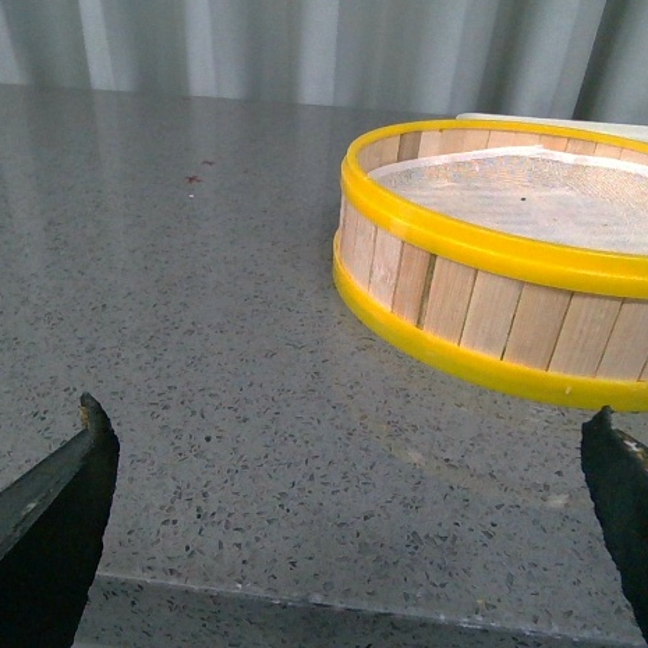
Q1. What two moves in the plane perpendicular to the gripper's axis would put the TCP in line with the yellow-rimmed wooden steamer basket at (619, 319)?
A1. The alignment correction needed for the yellow-rimmed wooden steamer basket at (619, 319) in the gripper's own frame is 0.112 m to the right and 0.033 m down.

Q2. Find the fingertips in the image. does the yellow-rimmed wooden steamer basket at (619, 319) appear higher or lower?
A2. The yellow-rimmed wooden steamer basket at (619, 319) is higher in the image.

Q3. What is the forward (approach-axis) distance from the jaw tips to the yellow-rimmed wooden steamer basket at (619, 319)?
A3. Along the tool axis, the yellow-rimmed wooden steamer basket at (619, 319) sits beyond the tool tip by 0.100 m.

